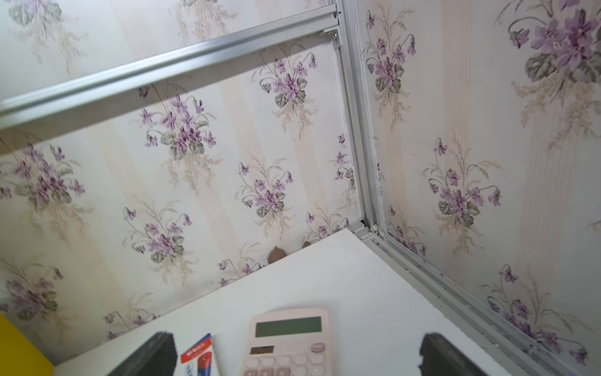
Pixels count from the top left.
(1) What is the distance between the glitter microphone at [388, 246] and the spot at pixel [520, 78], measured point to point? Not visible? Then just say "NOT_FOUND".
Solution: NOT_FOUND
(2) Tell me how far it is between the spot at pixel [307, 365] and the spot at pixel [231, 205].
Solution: 12.3 in
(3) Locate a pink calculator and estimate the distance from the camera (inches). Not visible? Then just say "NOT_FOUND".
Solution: [288, 372], 11.9 in
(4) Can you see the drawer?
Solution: nope
